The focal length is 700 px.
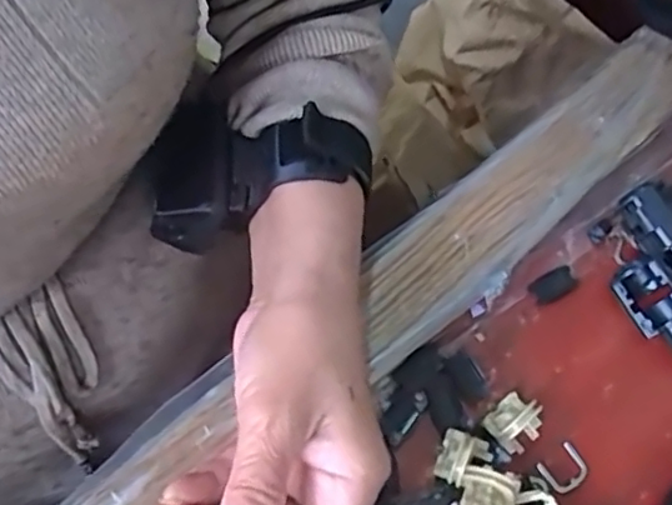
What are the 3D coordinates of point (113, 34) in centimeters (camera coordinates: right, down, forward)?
(-7.1, -7.0, 22.2)

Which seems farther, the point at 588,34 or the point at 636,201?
the point at 588,34

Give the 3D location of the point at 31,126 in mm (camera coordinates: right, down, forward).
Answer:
(-94, -39, 214)

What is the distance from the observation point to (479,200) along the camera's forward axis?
33.9 cm

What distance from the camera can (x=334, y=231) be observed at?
0.880ft

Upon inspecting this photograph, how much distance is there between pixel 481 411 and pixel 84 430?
0.180 metres

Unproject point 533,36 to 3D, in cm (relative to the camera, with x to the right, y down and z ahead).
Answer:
(19.1, -20.8, 67.2)

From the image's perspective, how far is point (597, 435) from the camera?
313 millimetres

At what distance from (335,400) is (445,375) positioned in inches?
3.77

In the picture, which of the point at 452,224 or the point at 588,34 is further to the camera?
the point at 588,34

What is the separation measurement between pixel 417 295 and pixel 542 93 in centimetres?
50.0

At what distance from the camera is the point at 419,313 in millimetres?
318

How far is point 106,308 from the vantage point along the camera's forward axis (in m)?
0.310

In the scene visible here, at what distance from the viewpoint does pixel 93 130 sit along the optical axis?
0.227m

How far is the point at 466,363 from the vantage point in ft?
1.055

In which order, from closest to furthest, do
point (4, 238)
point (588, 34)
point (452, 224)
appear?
point (4, 238) → point (452, 224) → point (588, 34)

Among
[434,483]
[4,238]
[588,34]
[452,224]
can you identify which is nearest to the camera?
[4,238]

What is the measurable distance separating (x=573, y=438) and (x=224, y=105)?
0.715 ft

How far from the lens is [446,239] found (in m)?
0.333

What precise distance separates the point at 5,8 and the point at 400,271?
198 mm

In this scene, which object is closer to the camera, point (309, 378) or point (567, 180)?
point (309, 378)

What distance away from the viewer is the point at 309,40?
0.997 ft

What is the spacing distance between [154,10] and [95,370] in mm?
161
